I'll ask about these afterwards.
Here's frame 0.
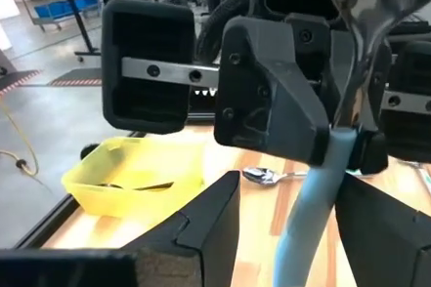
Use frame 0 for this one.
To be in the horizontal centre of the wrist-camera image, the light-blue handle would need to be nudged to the left.
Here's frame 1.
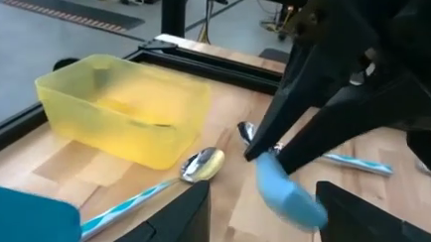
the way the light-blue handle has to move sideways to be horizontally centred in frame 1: right.
